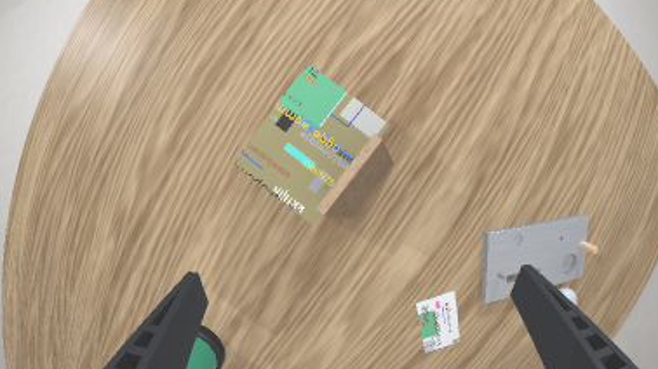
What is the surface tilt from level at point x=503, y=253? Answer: about 0 deg
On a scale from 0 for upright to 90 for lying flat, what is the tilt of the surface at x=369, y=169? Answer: about 22 deg
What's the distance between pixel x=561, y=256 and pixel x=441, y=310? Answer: about 19.7 cm
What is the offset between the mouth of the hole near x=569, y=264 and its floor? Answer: about 1.0 cm
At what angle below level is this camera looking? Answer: about 85 deg
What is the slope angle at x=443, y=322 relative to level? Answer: about 0 deg
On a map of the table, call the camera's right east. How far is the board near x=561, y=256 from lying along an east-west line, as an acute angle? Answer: about 6 deg
